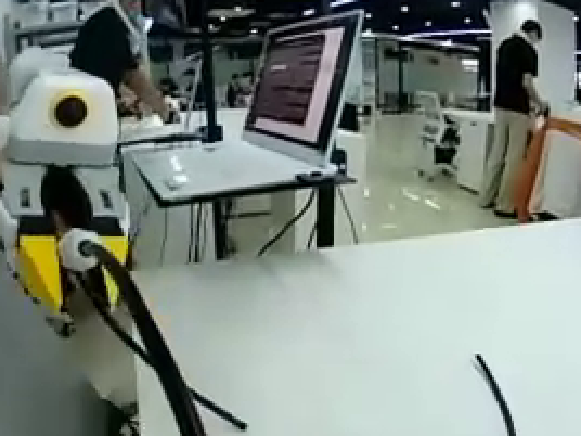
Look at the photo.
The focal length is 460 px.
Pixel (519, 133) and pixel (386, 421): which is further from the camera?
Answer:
Pixel (519, 133).
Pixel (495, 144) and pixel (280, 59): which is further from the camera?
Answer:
Pixel (495, 144).
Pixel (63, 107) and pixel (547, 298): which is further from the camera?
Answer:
Pixel (547, 298).
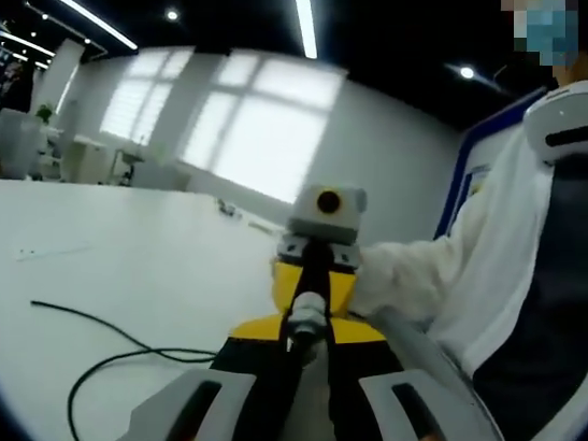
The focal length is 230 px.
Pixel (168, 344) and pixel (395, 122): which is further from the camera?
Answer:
Pixel (395, 122).
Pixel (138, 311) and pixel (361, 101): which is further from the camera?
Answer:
Pixel (361, 101).
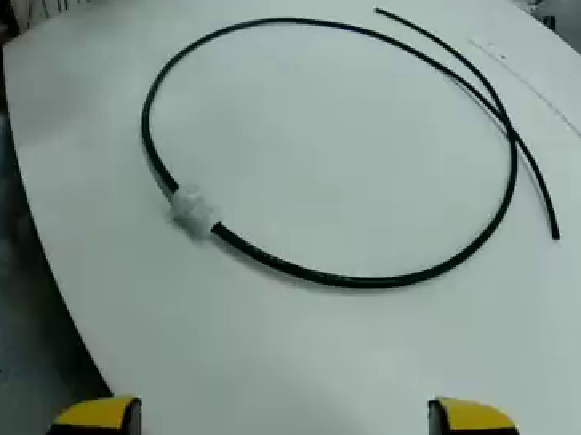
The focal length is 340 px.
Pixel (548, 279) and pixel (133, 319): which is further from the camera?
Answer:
Pixel (548, 279).
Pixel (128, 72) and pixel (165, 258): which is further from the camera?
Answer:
Pixel (128, 72).
